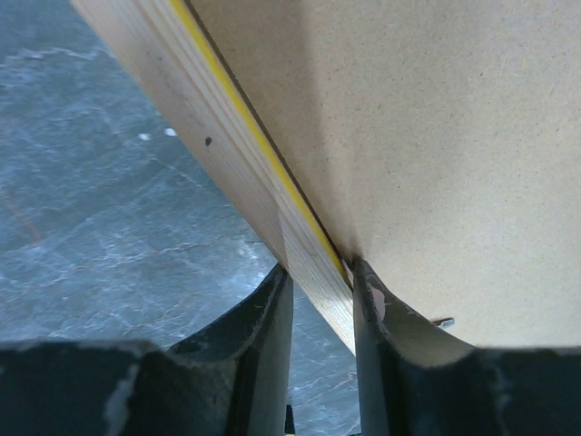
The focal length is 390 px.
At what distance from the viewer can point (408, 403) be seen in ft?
0.163

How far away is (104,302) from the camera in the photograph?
0.159 metres

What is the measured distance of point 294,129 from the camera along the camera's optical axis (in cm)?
11.6

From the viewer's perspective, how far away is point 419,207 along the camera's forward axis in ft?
0.460

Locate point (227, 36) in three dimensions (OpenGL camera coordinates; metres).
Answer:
(-0.015, 0.044, -0.097)

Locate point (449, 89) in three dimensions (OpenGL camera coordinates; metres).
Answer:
(0.047, 0.038, -0.111)

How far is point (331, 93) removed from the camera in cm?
10.9

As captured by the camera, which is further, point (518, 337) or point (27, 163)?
point (518, 337)

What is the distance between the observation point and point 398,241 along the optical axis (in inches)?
5.94

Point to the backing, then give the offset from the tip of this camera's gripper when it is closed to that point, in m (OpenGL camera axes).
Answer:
(500, 154), offset (0.059, 0.041, 0.021)

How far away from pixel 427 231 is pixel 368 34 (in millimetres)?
80

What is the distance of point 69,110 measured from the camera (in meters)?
0.106

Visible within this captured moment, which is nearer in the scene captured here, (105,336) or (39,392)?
(39,392)

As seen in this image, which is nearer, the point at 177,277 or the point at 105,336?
the point at 177,277

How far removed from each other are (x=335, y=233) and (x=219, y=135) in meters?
0.060

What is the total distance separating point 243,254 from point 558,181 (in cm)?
12.2

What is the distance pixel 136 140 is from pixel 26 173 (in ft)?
0.106

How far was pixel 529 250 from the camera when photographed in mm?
163
